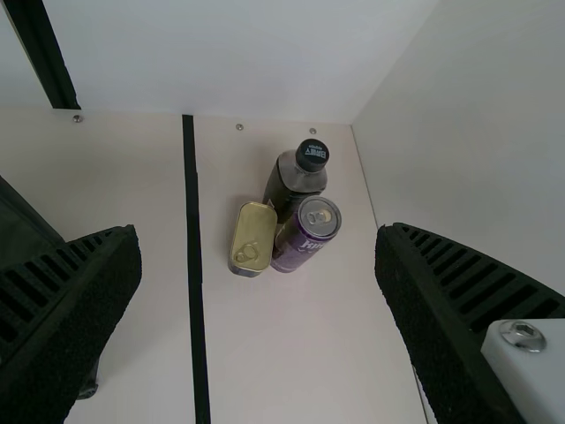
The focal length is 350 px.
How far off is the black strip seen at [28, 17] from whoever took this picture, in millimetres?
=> 407mm
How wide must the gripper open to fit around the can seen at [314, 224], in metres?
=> 0.053m
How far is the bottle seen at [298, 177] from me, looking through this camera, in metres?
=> 0.446m
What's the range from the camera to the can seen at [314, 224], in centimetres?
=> 40.0cm
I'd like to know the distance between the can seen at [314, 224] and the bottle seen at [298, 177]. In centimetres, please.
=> 7.7cm
